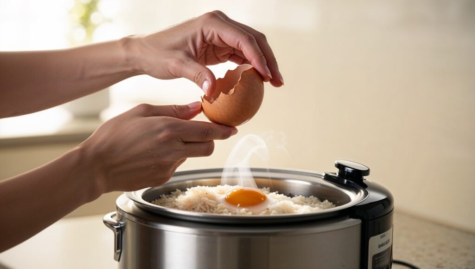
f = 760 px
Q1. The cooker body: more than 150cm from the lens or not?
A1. No.

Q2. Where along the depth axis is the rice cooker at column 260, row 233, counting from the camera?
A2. 64.8cm.

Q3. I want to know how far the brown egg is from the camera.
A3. 74.9cm.

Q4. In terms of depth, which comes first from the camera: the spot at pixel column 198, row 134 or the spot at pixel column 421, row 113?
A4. The spot at pixel column 198, row 134.

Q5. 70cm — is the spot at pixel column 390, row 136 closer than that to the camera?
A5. No.

